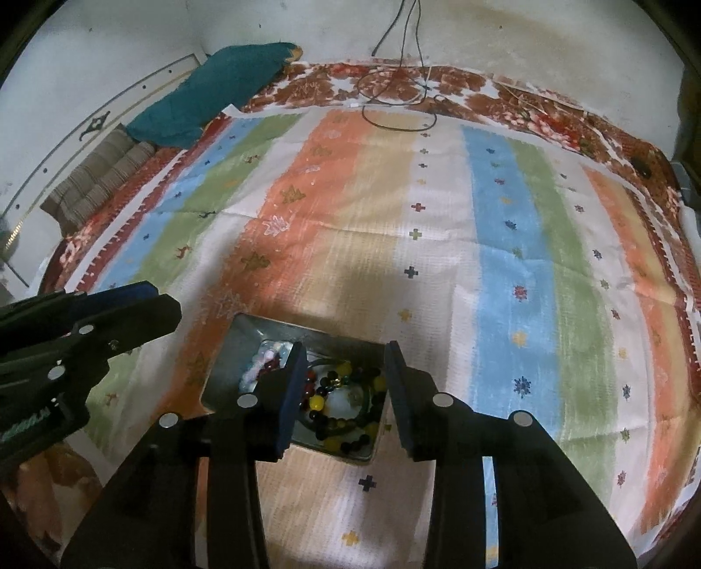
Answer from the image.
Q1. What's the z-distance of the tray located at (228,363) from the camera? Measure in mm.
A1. Somewhere near 212 mm.

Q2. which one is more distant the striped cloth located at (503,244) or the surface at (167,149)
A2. The surface at (167,149) sits farther back.

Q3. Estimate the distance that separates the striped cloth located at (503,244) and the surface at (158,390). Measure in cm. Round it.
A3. Looks like 46 cm.

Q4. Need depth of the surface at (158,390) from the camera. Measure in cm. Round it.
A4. Its depth is about 23 cm.

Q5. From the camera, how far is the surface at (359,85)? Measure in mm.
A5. Maybe 635 mm.

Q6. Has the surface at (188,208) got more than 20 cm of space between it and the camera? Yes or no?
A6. yes

